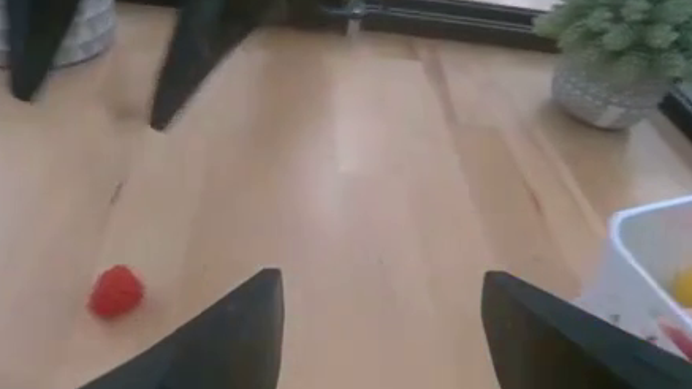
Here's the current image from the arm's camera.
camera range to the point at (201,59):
20 centimeters
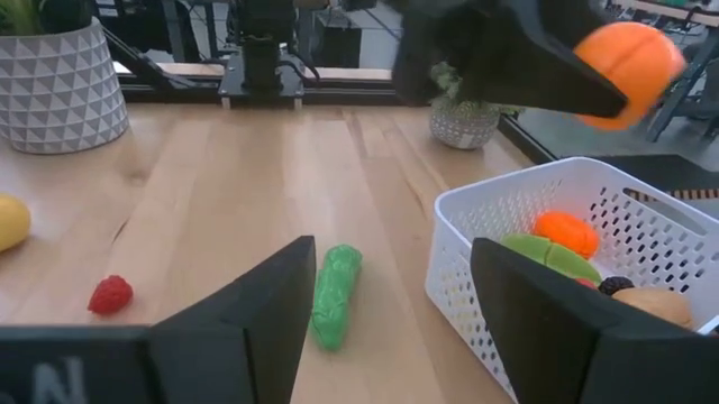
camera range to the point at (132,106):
53 centimeters
